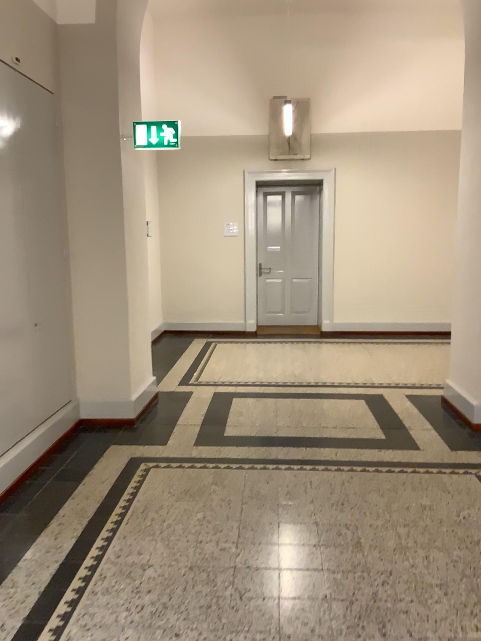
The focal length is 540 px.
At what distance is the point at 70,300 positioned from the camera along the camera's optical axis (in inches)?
162

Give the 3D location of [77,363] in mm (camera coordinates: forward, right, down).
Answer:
(4203, -1285, 349)

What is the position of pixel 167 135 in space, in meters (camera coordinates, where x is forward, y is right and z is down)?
(4.07, -0.56, -1.39)

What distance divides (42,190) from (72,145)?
1.77 ft

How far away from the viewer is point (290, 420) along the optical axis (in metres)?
4.33

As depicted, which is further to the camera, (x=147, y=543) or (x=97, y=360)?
(x=97, y=360)

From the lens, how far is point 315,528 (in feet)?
9.02

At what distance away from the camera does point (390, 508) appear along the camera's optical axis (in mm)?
2941

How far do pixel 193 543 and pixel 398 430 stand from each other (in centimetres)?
208

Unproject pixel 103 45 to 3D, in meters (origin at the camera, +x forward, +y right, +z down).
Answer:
(4.01, -1.04, -2.05)

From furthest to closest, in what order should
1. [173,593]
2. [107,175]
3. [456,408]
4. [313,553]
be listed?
[456,408]
[107,175]
[313,553]
[173,593]

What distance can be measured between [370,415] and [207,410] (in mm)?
1361

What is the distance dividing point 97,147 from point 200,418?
2.27 meters

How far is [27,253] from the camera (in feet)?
11.1

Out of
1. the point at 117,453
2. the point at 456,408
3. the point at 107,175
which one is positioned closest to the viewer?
the point at 117,453

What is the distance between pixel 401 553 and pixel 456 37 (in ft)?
14.9

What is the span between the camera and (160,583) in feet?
7.59

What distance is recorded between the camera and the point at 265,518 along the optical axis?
9.37 ft

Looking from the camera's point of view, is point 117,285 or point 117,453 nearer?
point 117,453

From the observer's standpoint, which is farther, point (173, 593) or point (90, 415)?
point (90, 415)

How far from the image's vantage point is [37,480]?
3291mm

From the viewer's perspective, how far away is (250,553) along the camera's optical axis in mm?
2537

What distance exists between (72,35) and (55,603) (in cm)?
365
